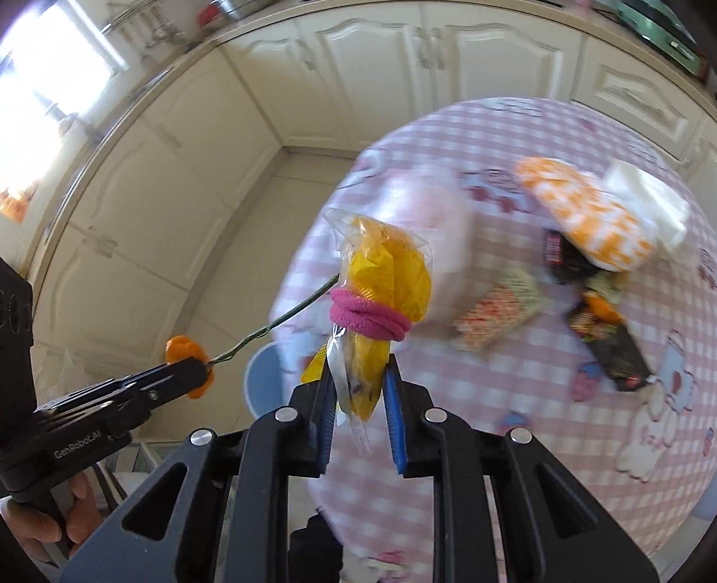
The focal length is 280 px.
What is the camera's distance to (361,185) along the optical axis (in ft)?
0.814

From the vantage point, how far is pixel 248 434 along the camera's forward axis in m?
0.066

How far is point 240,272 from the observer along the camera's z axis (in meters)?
1.152

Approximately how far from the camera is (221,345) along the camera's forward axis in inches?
41.53

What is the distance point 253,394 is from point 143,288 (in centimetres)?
64.4

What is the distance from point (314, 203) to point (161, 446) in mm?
1163

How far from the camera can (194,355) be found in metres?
0.146

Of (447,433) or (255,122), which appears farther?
(255,122)

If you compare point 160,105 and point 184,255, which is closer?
point 160,105

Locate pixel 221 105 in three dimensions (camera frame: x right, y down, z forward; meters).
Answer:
(-0.556, -0.757, 0.851)

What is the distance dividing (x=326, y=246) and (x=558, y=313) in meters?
0.194

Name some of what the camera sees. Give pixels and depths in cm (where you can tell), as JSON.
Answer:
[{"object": "orange-and-white bag", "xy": [585, 224], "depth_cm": 14.2}, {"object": "crumpled pinkish plastic bag", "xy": [431, 214], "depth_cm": 17.2}, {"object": "white napkin", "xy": [645, 200]}, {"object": "red checked wrapper", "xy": [495, 310], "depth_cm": 17.2}, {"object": "table", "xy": [495, 382], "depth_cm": 16.6}, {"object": "black wrapper", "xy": [617, 350]}]

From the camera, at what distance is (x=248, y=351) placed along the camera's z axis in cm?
101.2

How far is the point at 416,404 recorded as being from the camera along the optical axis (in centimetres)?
8.6

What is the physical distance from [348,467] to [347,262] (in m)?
0.148

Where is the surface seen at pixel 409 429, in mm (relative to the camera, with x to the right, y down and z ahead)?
(15, 40, 73)

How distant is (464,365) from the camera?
17.6 cm
